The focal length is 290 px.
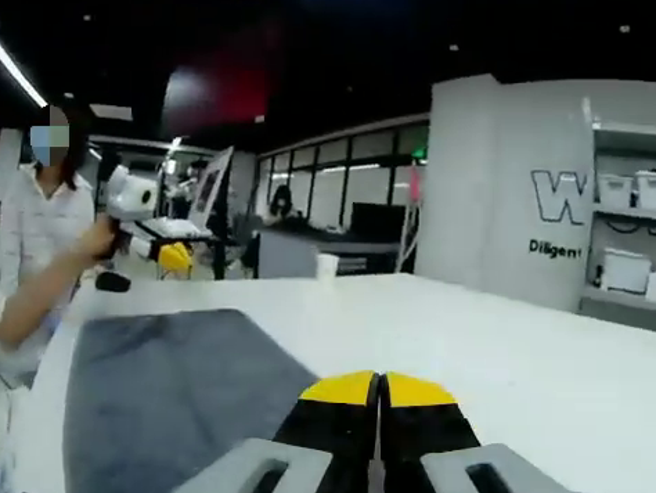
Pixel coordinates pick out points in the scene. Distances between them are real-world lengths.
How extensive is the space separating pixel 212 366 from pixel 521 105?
315.4 cm

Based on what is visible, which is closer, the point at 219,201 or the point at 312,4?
the point at 219,201

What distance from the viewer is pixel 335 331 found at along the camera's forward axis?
1.754ft

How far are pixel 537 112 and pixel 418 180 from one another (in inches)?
57.67

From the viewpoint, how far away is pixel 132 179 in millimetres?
376

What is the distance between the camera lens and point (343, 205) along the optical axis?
5043mm

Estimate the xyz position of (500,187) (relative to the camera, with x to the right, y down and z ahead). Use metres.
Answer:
(1.635, -0.566, 2.420)

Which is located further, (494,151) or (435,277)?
(435,277)

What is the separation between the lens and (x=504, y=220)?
2394mm

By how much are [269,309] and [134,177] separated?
0.38 m

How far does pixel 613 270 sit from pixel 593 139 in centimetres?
94.0

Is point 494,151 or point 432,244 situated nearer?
point 494,151

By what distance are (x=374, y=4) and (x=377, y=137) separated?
109.96 inches

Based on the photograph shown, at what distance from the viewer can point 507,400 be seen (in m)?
0.29

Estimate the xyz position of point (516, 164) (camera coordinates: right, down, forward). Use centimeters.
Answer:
(176.4, -78.6, 227.7)

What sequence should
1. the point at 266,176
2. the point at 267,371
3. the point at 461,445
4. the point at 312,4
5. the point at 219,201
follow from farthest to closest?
the point at 266,176, the point at 312,4, the point at 219,201, the point at 267,371, the point at 461,445

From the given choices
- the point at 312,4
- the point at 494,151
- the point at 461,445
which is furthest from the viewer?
the point at 494,151

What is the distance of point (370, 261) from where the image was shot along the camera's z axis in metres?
2.85

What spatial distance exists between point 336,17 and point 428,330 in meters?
2.60

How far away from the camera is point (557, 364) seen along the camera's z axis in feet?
1.22

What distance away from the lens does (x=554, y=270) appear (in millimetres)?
1993

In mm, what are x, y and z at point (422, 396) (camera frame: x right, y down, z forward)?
(30, 51, 86)

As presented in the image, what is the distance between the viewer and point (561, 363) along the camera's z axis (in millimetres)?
372
